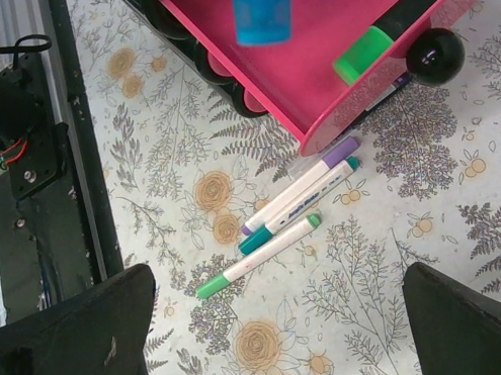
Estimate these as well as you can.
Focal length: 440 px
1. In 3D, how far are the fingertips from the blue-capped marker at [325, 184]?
22.2 cm
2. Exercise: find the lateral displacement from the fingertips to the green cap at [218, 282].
left by 5.3 cm
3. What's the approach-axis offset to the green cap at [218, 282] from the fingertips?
11.8 cm
